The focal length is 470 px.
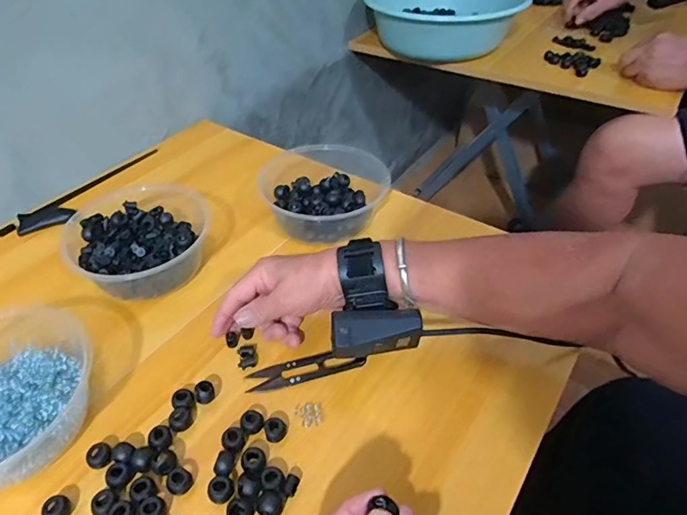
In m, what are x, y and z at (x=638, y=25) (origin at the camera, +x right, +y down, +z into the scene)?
(0.528, -0.419, 0.901)

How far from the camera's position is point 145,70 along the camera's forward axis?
0.605 meters

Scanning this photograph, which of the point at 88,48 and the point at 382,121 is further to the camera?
the point at 382,121

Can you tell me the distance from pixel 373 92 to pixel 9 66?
2.496ft

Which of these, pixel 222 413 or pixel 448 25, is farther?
pixel 448 25

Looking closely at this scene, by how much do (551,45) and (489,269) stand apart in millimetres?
695

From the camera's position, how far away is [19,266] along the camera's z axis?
481 millimetres

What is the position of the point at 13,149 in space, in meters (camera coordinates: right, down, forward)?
(-0.378, -0.124, 0.505)

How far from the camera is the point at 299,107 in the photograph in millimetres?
897

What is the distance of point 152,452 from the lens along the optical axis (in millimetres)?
322

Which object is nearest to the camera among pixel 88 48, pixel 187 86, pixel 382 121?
pixel 88 48

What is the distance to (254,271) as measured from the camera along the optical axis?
39.0 centimetres

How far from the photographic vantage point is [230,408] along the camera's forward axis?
36.2cm

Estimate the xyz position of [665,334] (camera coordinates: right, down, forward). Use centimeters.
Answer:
(18.7, 4.5, 29.5)

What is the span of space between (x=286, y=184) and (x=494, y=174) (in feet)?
2.989

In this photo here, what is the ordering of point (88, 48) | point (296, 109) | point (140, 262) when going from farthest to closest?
1. point (296, 109)
2. point (88, 48)
3. point (140, 262)

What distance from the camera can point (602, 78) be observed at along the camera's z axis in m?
0.771

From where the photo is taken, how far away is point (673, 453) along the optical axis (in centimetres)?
41.9

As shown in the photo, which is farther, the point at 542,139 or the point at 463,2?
the point at 542,139

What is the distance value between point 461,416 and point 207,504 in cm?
19.1

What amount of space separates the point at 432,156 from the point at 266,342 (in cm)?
115.6

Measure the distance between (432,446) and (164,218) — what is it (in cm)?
34.3

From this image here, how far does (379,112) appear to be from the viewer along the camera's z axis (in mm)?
1149
